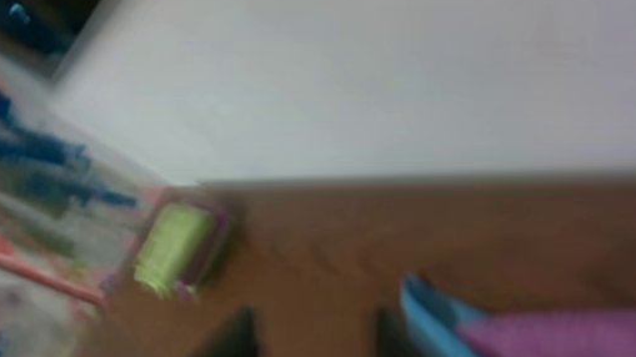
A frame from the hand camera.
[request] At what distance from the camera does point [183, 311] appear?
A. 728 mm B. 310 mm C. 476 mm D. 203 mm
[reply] A.
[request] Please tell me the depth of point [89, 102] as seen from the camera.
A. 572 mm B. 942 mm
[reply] B.
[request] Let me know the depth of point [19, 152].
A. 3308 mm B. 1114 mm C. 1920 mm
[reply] B.
